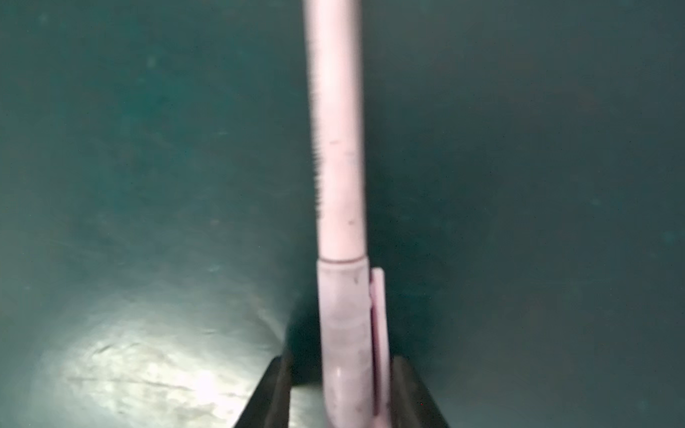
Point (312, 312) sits 10.0 cm from the camera.
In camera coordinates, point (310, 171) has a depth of 9.3 cm.
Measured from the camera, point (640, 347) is 9.9 cm away.
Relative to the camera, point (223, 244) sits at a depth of 9.7 cm.
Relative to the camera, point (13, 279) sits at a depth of 10.1 cm.
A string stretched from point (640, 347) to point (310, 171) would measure 10.4 cm.
